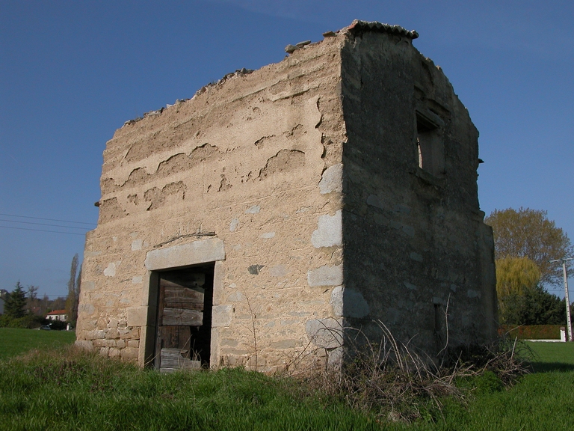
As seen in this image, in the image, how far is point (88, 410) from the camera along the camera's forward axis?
4.10 metres

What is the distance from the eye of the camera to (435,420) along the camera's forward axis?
4.65 m

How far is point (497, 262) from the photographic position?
1219 inches

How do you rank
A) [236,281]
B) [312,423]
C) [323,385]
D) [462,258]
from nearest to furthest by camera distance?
[312,423] < [323,385] < [236,281] < [462,258]

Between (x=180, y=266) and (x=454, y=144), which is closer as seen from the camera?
(x=180, y=266)

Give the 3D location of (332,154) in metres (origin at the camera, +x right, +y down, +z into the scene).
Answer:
(0.48, -0.65, 5.70)

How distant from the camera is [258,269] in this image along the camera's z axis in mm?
5992

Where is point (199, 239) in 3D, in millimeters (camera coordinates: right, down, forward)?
(-1108, 306, 6703)

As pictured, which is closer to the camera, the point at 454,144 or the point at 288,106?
the point at 288,106

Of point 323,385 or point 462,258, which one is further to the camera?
point 462,258

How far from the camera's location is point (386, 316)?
5812mm

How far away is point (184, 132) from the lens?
290 inches

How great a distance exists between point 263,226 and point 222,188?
0.91 m

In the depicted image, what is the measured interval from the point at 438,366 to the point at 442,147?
3.13 m

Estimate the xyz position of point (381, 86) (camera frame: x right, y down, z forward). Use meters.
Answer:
(1.17, -1.59, 6.57)

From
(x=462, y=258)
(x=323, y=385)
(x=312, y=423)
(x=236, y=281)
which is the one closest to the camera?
(x=312, y=423)

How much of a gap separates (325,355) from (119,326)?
11.4ft

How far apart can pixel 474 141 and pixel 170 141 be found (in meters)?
4.88

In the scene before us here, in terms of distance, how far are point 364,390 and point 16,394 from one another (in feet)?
10.1

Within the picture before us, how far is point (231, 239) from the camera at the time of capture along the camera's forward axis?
20.9 ft

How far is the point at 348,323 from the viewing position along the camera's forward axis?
5242mm

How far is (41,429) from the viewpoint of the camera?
12.0ft

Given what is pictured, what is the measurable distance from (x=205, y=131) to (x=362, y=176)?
7.79ft
